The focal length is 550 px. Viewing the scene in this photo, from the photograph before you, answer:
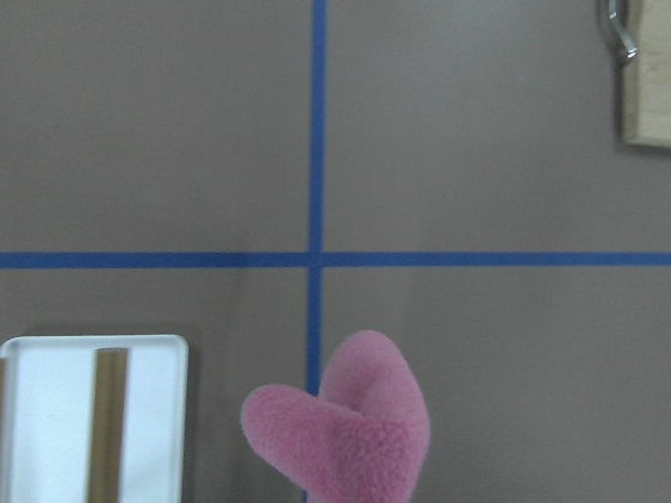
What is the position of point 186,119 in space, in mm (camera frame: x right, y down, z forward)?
(-97, -86, 363)

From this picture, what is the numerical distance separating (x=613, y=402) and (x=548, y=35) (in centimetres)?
28.0

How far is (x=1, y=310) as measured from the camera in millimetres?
334

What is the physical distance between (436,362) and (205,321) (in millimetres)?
161

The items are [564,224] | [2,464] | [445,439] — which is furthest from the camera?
[564,224]

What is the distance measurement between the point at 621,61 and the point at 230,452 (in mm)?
406

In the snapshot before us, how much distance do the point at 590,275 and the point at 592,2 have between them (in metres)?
0.211

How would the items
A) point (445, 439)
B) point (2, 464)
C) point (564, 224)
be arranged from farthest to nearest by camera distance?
1. point (564, 224)
2. point (445, 439)
3. point (2, 464)

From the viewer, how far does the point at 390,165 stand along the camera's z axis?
389 mm

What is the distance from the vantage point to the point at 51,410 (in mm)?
334

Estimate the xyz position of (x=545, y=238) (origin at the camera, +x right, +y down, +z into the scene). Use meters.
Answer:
(0.155, -0.009, 0.409)

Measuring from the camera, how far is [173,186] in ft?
1.177

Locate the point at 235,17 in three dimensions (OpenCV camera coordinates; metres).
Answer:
(-0.067, -0.157, 0.374)

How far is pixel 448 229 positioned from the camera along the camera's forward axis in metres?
0.395

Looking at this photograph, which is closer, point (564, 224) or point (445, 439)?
point (445, 439)

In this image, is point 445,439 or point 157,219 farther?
point 445,439

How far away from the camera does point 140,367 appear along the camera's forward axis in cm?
34.5

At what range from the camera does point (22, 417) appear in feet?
1.084

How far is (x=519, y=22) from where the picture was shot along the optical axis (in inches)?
16.39

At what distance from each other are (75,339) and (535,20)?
0.392 m

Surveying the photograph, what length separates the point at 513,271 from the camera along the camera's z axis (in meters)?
0.402

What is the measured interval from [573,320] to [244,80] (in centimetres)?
29.1
